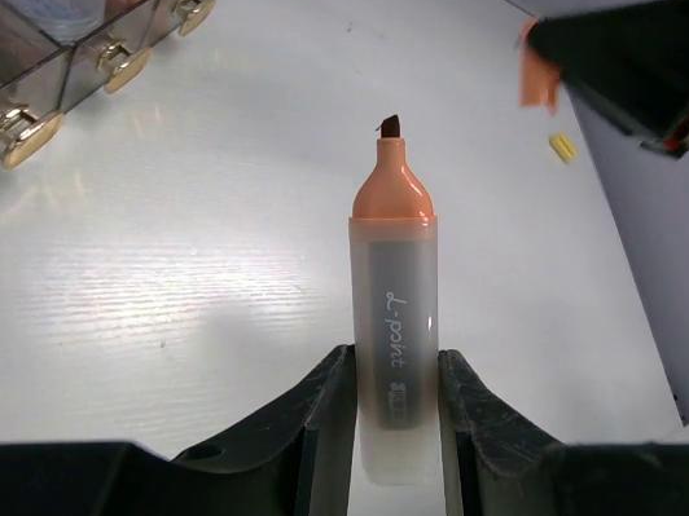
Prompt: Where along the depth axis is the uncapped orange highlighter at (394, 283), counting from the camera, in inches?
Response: 5.3 in

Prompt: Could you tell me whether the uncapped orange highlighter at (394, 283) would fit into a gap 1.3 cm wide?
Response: no

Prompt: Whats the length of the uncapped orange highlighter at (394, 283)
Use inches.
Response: 4.1 in

